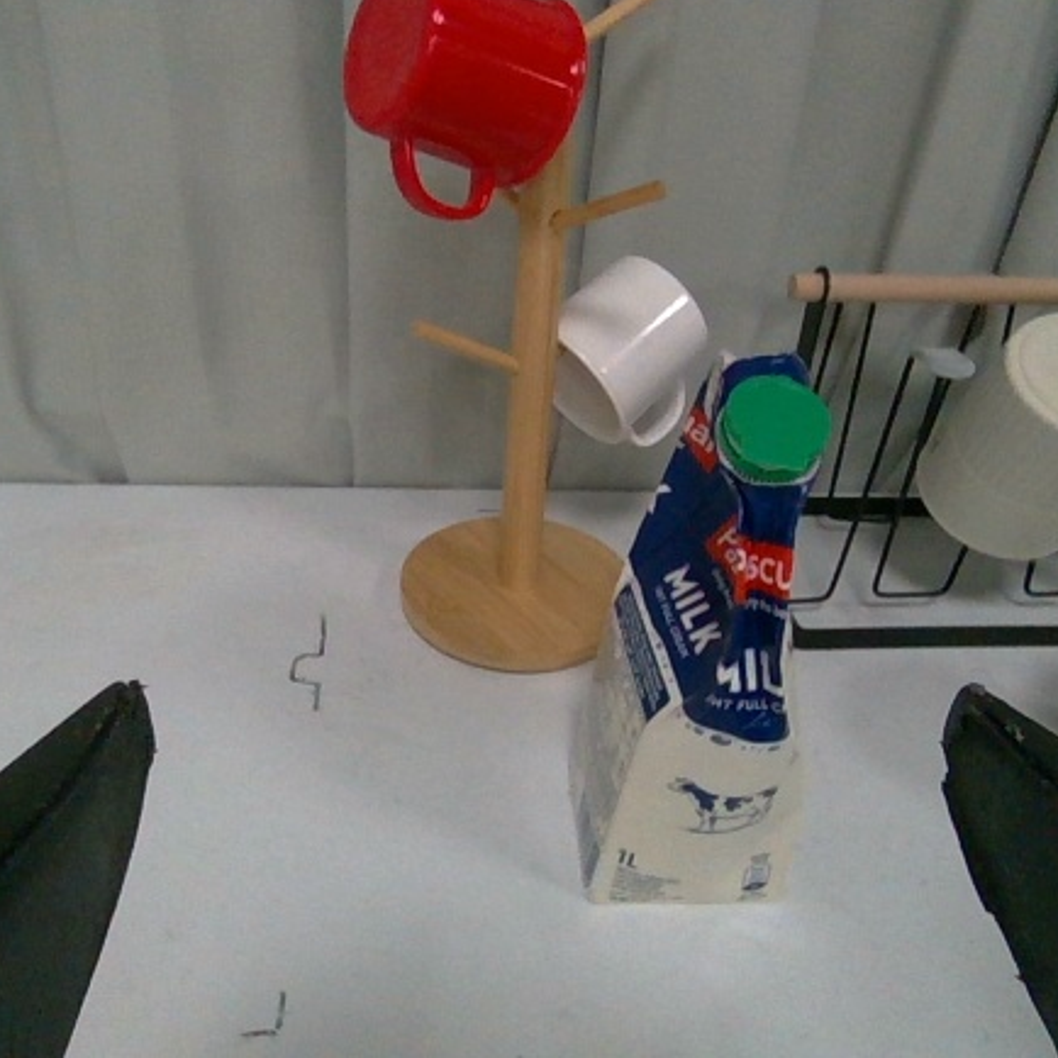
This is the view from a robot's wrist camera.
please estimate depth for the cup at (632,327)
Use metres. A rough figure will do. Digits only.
0.47

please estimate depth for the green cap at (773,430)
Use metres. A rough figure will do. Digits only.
0.28

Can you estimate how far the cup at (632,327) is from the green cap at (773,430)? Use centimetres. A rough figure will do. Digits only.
20

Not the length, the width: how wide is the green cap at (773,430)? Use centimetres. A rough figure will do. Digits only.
3

